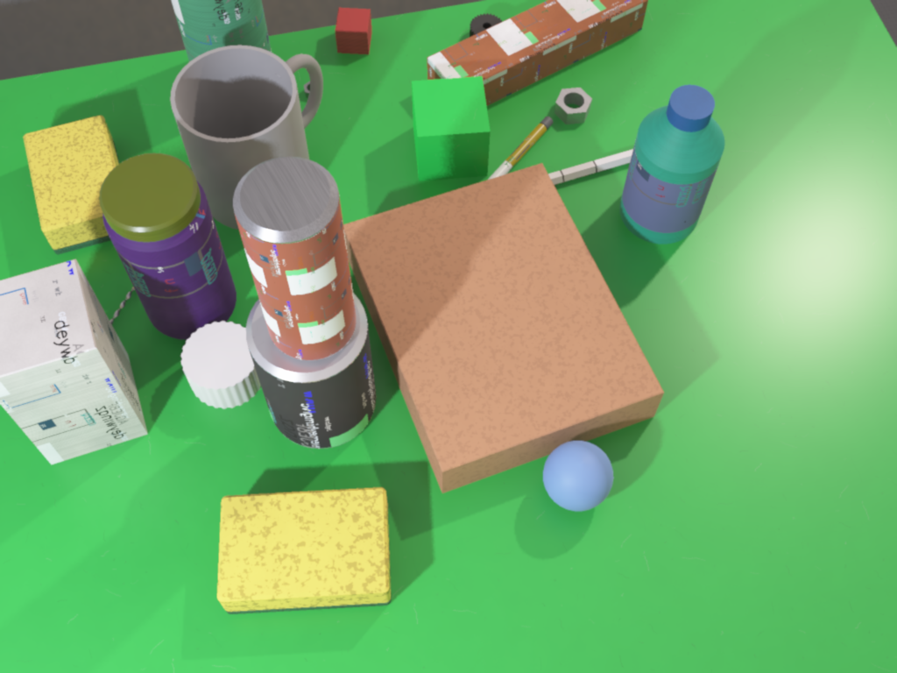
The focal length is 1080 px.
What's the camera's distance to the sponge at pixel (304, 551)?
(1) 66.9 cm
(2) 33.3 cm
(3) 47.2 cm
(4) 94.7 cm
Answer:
1
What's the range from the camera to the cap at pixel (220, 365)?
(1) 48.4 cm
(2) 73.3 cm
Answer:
2
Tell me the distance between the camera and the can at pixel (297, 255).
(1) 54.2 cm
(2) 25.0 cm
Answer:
1
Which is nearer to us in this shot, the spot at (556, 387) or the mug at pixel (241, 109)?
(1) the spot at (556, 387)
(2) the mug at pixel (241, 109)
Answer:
1
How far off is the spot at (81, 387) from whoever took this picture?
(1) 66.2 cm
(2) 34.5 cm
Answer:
1
